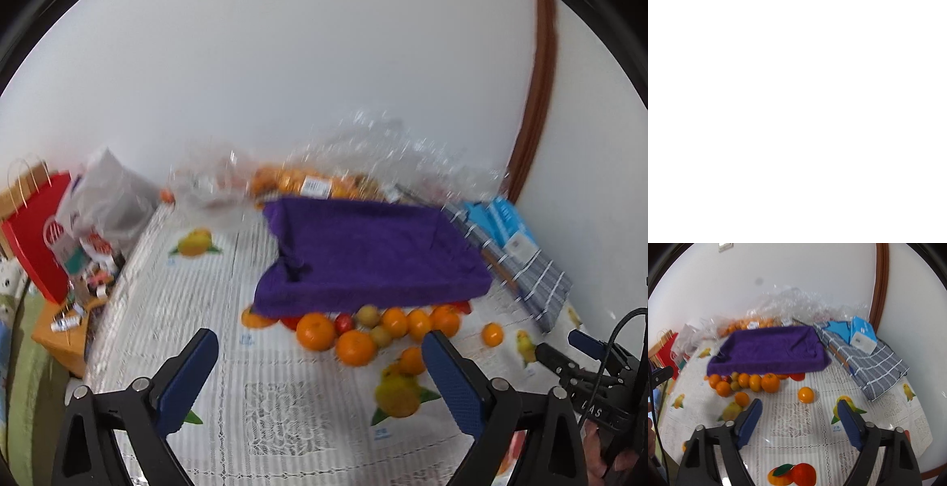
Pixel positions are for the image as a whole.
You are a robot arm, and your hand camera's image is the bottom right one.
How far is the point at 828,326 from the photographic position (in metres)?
0.395

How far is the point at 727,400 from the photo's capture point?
9.17 inches

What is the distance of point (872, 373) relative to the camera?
0.873ft

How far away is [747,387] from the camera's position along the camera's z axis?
0.842 feet

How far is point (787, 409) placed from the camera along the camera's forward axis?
228mm

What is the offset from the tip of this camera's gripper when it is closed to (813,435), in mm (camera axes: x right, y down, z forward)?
(25, 84, 56)

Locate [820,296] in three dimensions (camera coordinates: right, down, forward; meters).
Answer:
(0.100, -0.364, 0.477)

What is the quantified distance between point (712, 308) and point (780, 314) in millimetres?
430

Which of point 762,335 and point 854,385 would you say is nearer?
point 854,385

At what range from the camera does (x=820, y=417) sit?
213mm

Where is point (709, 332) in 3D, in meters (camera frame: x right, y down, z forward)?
(-0.397, -0.164, 0.375)

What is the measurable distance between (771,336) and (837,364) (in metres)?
0.263

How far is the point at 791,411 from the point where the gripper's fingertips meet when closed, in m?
0.107

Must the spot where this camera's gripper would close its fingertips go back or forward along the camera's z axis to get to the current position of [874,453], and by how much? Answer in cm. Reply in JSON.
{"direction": "back", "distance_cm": 8.5}

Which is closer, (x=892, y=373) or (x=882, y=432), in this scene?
(x=882, y=432)

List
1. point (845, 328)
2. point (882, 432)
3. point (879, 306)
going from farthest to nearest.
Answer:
point (879, 306)
point (845, 328)
point (882, 432)

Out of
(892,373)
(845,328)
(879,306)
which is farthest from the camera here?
(879,306)

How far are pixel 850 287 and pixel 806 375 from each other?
523mm

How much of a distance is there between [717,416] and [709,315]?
619mm

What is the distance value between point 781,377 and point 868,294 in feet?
2.099

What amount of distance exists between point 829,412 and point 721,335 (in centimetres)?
51.9

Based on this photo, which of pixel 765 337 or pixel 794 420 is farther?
pixel 765 337

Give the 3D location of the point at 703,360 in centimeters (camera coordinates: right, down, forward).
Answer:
(-38.6, -3.7, 33.6)

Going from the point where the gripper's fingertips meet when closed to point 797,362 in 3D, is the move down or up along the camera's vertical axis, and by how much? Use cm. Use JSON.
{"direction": "up", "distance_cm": 5.6}

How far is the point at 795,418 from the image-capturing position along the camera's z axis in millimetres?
211

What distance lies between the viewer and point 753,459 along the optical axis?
0.480ft

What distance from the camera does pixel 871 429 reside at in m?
0.065
